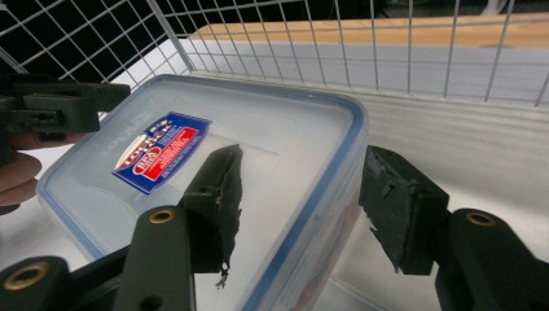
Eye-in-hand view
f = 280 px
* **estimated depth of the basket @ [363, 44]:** 31 centimetres
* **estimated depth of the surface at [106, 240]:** 15 centimetres
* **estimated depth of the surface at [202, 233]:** 7 centimetres
